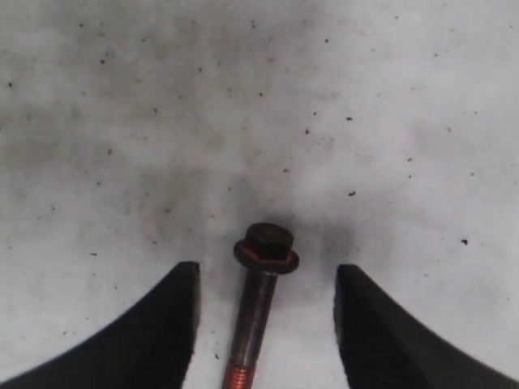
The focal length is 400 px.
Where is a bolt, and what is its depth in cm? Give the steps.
Pixel: (265, 253)
Opposite edges: (257, 359), (269, 224)
Apparent size = √((269 - 257)² + (359 - 224)²) = 136 px
Real size ≈ 4.8 cm
Depth = focal length · real size / apparent size = 400 · 4.8 / 136 = 14.1 cm
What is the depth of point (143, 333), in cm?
7.7
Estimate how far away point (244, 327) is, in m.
0.14
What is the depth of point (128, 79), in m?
0.13
